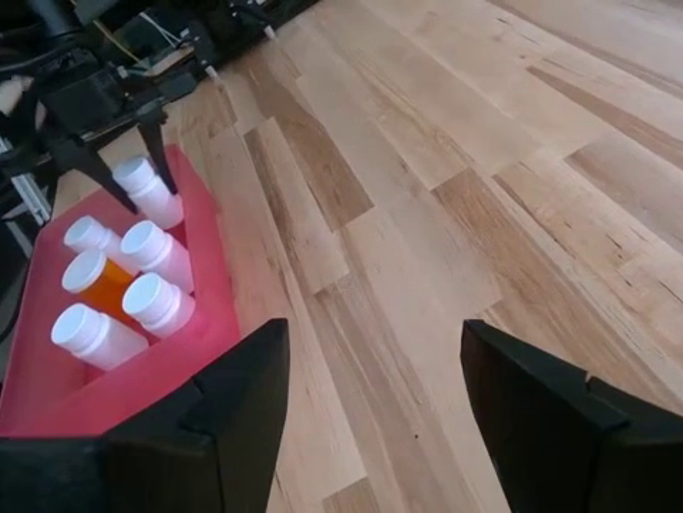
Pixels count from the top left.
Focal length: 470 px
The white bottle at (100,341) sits 33.2 cm from the gripper's fingertips.
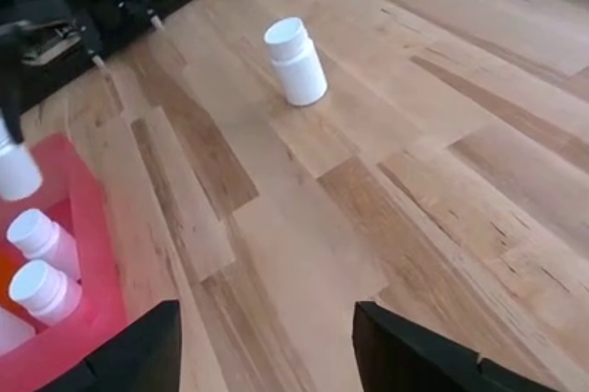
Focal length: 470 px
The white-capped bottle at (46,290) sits 27.6 cm from the gripper's fingertips.
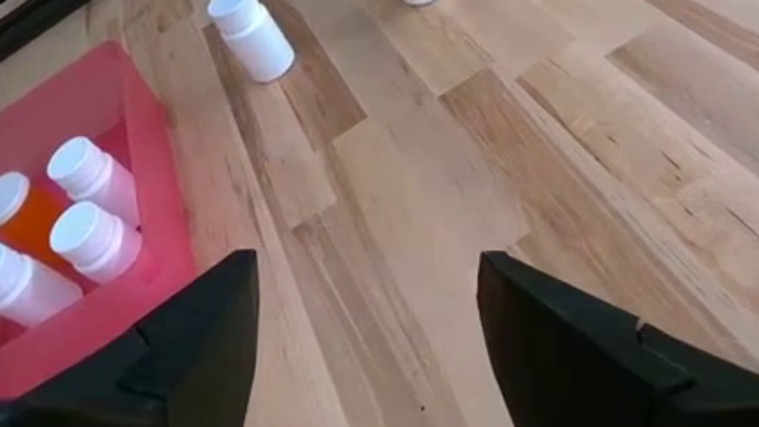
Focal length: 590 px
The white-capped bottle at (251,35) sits 35.5 cm from the gripper's fingertips.
